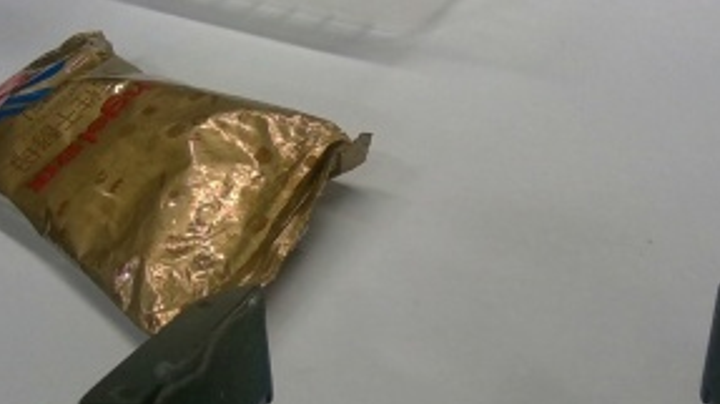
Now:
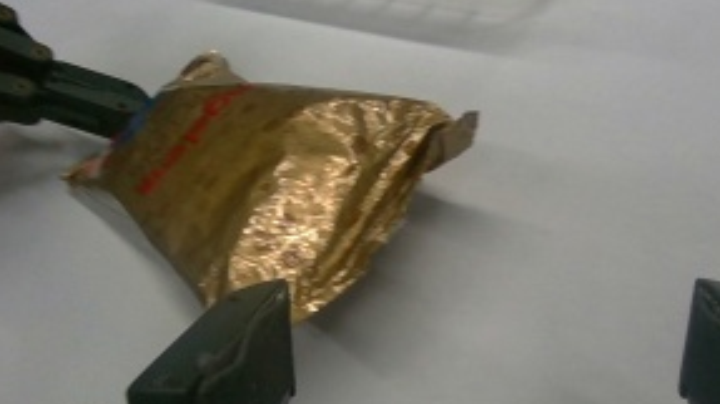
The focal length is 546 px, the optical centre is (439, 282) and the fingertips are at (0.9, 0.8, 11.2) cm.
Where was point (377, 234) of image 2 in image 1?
[283, 239]
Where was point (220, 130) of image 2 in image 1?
[120, 132]
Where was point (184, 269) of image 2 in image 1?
[95, 272]
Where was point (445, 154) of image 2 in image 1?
[341, 167]
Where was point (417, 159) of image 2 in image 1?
[317, 171]
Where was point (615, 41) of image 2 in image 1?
[494, 58]
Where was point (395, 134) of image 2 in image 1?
[297, 147]
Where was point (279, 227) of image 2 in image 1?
[190, 231]
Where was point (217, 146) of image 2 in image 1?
[118, 148]
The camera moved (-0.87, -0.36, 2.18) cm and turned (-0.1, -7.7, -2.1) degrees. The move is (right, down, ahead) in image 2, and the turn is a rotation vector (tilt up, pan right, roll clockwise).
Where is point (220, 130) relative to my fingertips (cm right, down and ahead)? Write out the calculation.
Match in image 1: (120, 132)
Lens distortion: small
Without the rotation = (120, 132) rotated by (0.1, 7.7, 2.1) degrees = (217, 131)
Disparity in x = 217 - 220 = -3 px, too small to triangulate
Depth by eye: about 18.1 cm
Right of the camera = (x - centre x) * depth / focal length = (220 - 439) * 18.1 / 546 = -7.3 cm
Down from the camera = (y - centre y) * depth / focal length = (130 - 282) * 18.1 / 546 = -5.0 cm
From the fingertips = (right, down, depth) - fingertips = (-7.3, -5.0, 18.1) - (0.9, 0.8, 11.2) = (-8.2, -5.8, 6.9) cm
Would closing now pinch that exact spot? no
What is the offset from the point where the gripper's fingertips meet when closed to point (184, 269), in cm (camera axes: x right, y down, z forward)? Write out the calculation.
Match in image 1: (95, 272)
Lens distortion: small
Without the rotation = (95, 272) rotated by (0.1, 7.7, 2.1) degrees = (191, 261)
Disparity in y = 261 - 269 = -8 px, too small to triangulate
Depth by eye: about 16.9 cm
Right of the camera = (x - centre x) * depth / focal length = (184 - 439) * 16.9 / 546 = -7.9 cm
Down from the camera = (y - centre y) * depth / focal length = (269 - 282) * 16.9 / 546 = -0.4 cm
From the fingertips = (right, down, depth) - fingertips = (-7.9, -0.4, 16.9) - (0.9, 0.8, 11.2) = (-8.8, -1.2, 5.7) cm
Would closing now pinch that exact spot? no
